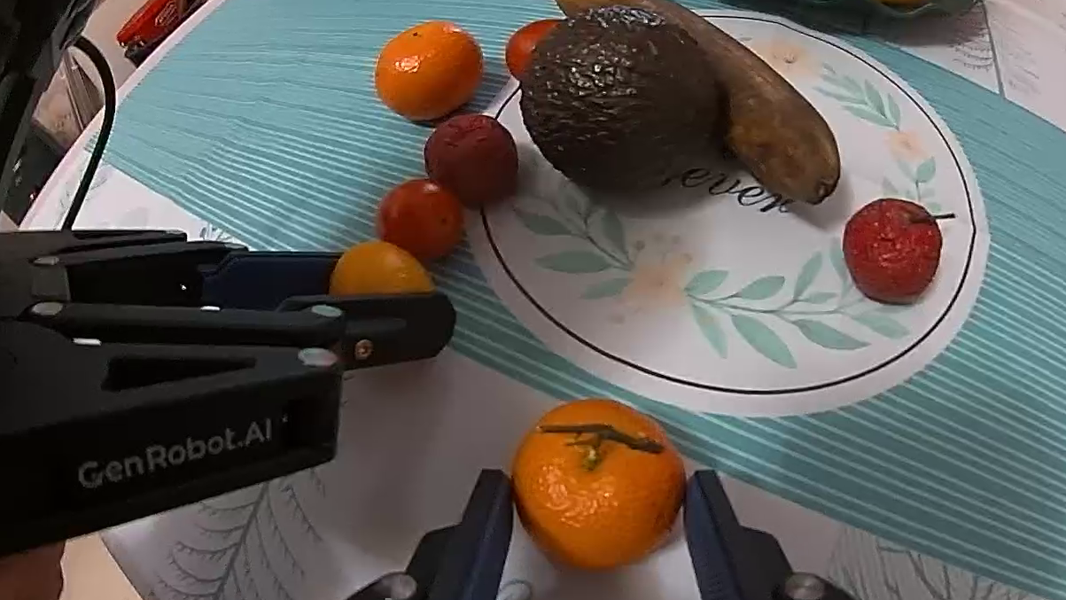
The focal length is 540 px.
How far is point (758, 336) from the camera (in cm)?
15.6
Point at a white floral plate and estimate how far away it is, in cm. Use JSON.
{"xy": [711, 295], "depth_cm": 16.3}
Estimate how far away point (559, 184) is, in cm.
18.7
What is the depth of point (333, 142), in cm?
21.4
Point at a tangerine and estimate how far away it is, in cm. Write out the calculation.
Position in the image: (597, 475)
Edges: (519, 446), (673, 523)
Size in pixels = √((673 − 519)² + (523 − 446)²) = 172 px
Actual size ≈ 3.8 cm
Distance = focal length × actual size ÷ size in pixels = 540 × 3.8 ÷ 172 = 11.9 cm
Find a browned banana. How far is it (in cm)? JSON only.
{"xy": [784, 143], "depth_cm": 14.7}
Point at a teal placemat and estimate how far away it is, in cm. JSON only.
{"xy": [1050, 487], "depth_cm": 12.4}
